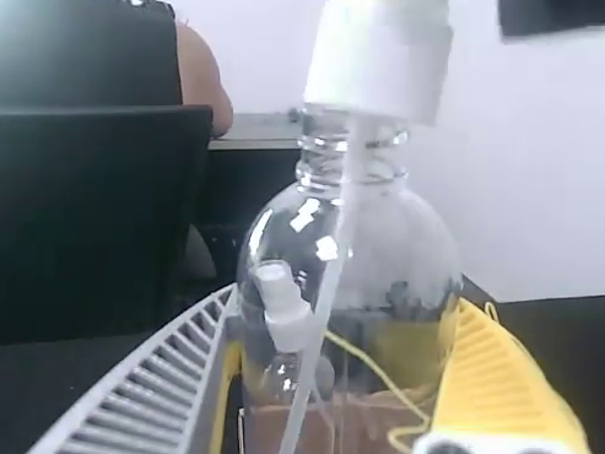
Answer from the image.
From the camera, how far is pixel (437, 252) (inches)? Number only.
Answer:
4.2
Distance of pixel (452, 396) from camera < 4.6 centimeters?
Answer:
No
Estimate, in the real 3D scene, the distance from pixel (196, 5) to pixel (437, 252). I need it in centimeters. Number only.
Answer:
203.4
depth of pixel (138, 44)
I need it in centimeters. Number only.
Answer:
72.0
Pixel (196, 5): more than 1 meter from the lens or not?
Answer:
Yes
